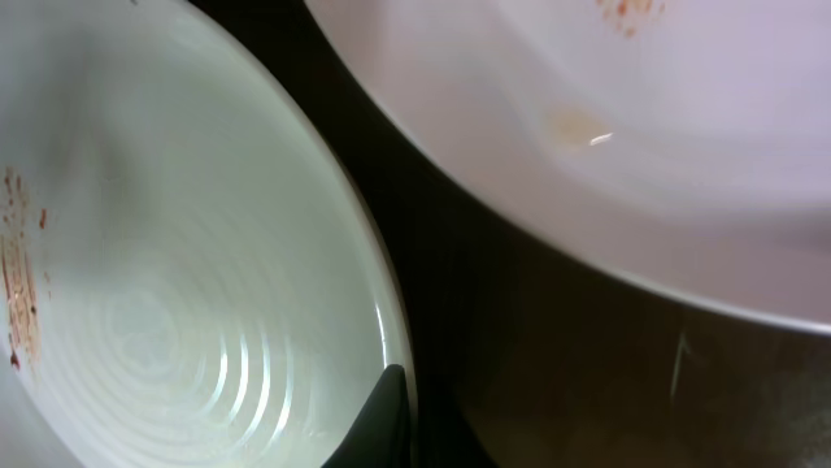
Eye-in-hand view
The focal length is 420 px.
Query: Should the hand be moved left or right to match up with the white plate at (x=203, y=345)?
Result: left
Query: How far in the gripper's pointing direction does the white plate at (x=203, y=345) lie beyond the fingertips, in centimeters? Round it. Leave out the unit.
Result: 3
